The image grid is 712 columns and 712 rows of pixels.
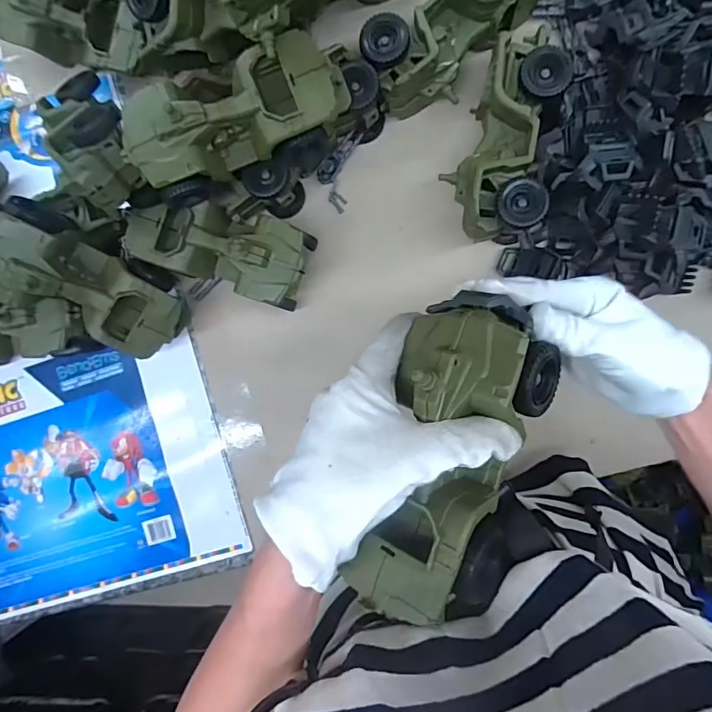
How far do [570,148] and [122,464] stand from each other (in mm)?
571

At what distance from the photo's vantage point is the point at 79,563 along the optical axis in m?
0.575

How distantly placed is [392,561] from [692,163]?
424mm

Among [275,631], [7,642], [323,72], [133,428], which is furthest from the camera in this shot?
[7,642]

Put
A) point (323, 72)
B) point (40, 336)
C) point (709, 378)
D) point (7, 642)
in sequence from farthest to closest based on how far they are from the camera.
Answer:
point (7, 642) → point (40, 336) → point (323, 72) → point (709, 378)

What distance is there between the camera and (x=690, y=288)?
1.547 feet

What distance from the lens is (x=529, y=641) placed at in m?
0.251

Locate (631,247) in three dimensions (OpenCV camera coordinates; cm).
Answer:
(24.9, -9.8, 45.3)

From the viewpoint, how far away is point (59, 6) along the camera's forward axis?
0.509 meters

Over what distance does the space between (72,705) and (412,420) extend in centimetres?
100.5

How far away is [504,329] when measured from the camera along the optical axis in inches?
11.01

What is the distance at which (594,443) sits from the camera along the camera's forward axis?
1.658 feet

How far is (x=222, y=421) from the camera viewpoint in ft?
1.802

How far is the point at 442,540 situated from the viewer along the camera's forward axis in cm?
26.4

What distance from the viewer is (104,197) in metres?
0.433

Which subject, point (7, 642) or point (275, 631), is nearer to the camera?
point (275, 631)

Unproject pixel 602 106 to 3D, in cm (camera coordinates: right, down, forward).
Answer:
(23.0, -23.3, 46.7)

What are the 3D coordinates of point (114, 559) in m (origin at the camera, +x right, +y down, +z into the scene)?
(-0.273, 0.230, 0.566)

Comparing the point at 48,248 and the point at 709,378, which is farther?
the point at 48,248

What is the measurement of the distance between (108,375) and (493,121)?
48.6cm

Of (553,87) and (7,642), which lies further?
(7,642)

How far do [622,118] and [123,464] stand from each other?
619mm

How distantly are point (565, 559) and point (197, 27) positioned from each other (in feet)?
1.566
